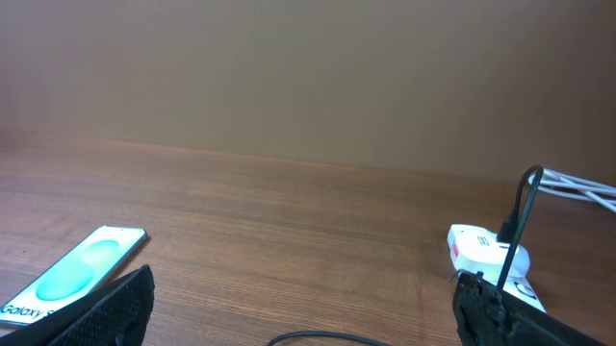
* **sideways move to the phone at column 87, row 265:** left by 24.2 centimeters
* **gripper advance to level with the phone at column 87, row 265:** 19.5 centimeters
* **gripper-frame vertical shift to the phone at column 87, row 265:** down by 16.5 centimeters
